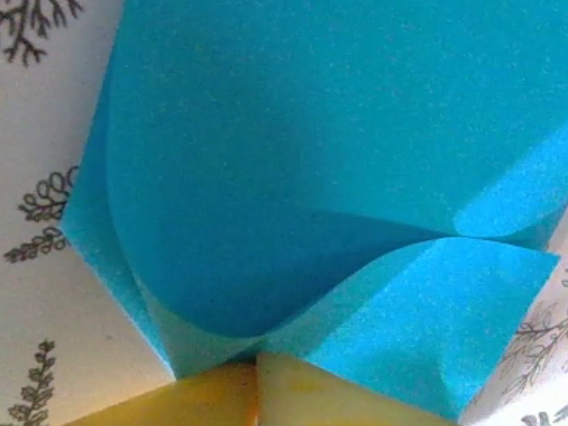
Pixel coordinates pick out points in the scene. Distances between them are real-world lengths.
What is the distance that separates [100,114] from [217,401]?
0.039 m

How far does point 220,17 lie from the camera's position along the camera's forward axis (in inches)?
2.45

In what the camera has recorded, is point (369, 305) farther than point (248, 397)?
Yes

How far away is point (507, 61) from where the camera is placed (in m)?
0.093

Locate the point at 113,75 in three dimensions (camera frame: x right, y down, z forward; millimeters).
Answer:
(-17, -14, 58)

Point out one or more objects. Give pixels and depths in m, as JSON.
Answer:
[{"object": "sheet", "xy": [359, 69], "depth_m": 0.077}]

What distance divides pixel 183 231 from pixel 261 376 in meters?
0.024

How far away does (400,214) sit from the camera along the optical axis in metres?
0.095

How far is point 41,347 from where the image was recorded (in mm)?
69

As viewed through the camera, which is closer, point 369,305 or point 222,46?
point 222,46

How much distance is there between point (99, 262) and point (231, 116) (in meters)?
0.022

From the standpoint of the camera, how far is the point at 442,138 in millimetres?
92

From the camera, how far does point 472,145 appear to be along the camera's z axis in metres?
0.097

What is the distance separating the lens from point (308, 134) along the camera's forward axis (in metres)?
0.077

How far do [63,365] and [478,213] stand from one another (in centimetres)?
7.1

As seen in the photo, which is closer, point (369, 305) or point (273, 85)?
point (273, 85)

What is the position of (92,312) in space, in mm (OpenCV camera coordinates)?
(-23, 12, 71)

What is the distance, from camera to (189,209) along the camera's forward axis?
7.2 centimetres
